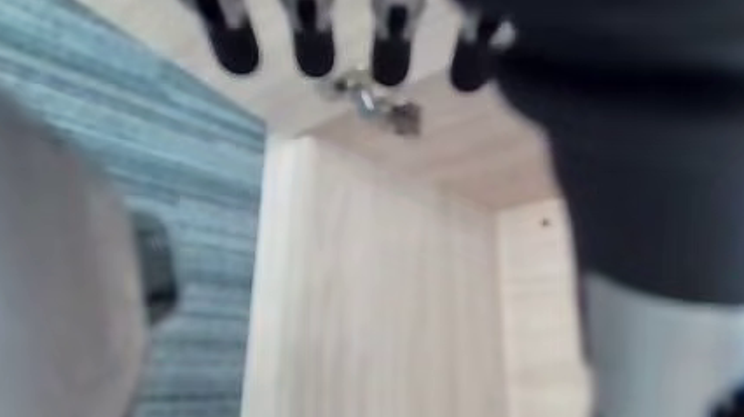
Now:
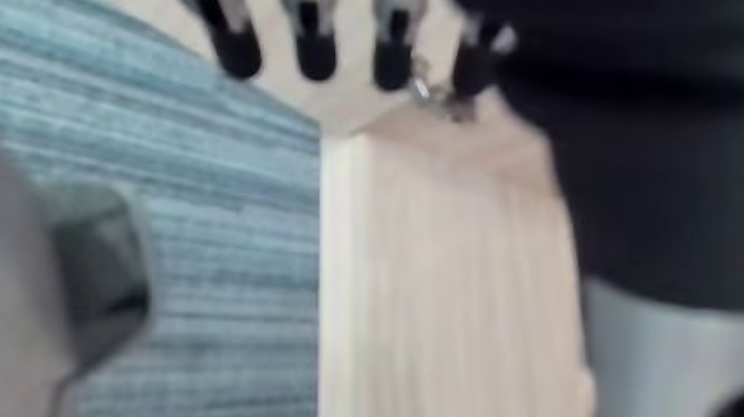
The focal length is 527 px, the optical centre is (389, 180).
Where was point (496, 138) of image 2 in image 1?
[440, 151]
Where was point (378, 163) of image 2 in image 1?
[321, 166]
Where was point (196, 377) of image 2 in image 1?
hidden
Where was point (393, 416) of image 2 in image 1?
[315, 416]
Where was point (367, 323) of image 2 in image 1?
[296, 324]
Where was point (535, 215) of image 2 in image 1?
[473, 225]
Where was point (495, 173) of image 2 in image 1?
[437, 182]
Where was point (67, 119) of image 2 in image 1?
out of view
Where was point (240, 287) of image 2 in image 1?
hidden
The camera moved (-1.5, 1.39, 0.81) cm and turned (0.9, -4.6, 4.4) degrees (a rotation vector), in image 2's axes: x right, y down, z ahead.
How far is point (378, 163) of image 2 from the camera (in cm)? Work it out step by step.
Same point in image 1: (321, 166)
Lens distortion: small
Without the rotation = (321, 166) rotated by (-0.9, 4.6, -4.4) degrees = (363, 178)
Parallax in x = 363 − 378 = -15 px
Pixels from centre = 363 − 389 = -26 px
Depth = (focal length × move right − pixels from centre × move ahead) ÷ parallax = (527 × (-1.5) − (-26) × 0.81) ÷ (-15) = (-790.5 − (-21.06)) ÷ (-15) = -769.44 ÷ (-15) = 51.3 cm
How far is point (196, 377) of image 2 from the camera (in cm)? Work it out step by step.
Same point in image 1: hidden, so can't triangulate
Depth ≈ 41.9 cm
